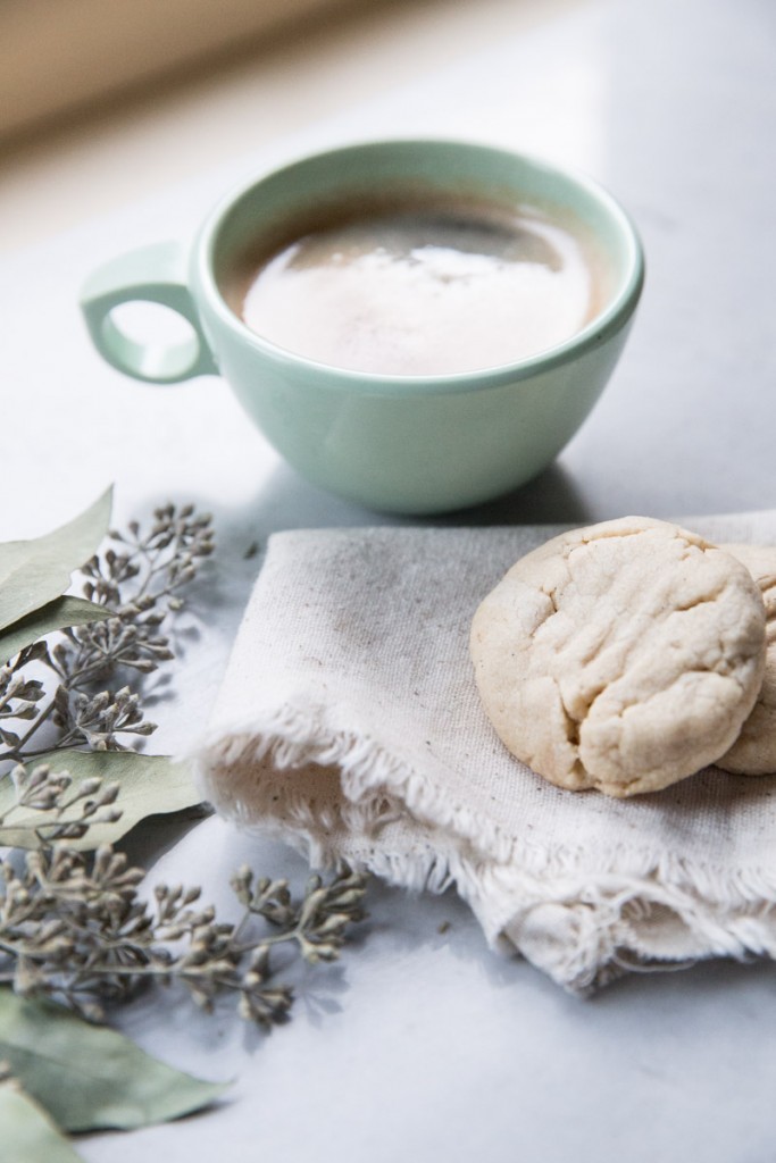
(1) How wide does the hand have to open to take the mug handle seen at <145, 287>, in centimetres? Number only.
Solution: 2.5
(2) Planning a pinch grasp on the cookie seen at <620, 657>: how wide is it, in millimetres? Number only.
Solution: 57
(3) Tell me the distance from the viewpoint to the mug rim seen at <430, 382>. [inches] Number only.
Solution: 15.1
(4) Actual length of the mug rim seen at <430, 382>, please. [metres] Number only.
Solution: 0.096
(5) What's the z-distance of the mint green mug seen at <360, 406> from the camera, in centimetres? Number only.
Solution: 39.0
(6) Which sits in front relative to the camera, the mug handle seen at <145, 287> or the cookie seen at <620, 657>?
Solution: cookie
